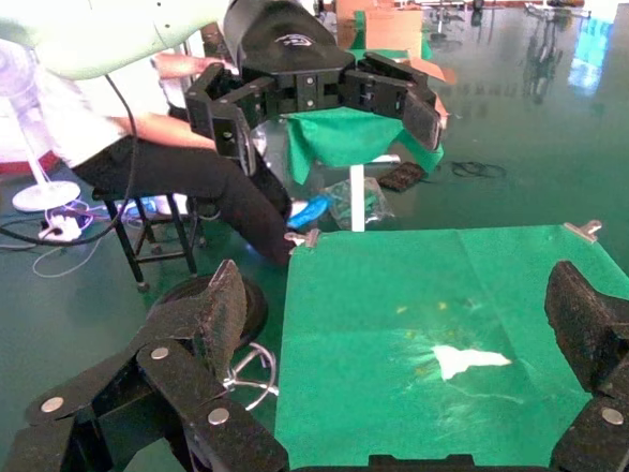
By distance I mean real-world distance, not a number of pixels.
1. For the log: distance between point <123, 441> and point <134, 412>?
0.7 centimeters
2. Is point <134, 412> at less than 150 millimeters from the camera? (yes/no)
Yes
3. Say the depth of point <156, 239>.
227.4 centimeters
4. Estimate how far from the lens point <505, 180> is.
229.0 centimeters
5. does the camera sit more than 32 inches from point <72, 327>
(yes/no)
Yes
